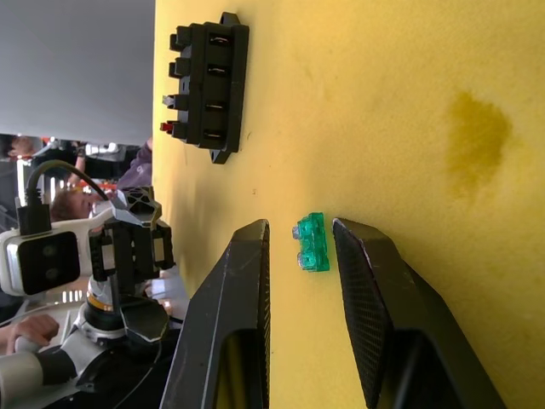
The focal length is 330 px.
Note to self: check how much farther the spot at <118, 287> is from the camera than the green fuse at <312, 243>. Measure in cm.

14.1 cm more distance.

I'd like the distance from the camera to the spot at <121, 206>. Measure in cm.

20.3 cm from the camera.

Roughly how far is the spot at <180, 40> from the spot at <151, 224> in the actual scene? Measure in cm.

The distance is about 10.0 cm.

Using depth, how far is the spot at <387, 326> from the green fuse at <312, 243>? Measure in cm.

I get 4.7 cm.

